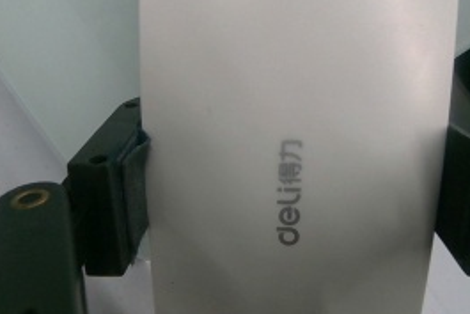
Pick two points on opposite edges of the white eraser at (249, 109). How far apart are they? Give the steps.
Real size: about 6.4 cm
Endpoints: (142, 109), (447, 109)
Size in the image = 447 - 142 = 305 px
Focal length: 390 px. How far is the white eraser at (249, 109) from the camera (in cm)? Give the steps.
Distance = focal length * real size / size in the image = 390 * 6.4 / 305 = 8.2 cm
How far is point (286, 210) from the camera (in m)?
0.082
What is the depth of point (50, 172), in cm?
14.9
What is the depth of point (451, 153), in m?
0.081
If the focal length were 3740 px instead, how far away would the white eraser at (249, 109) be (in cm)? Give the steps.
Distance = focal length * real size / size in the image = 3740 * 6.4 / 305 = 78.5 cm
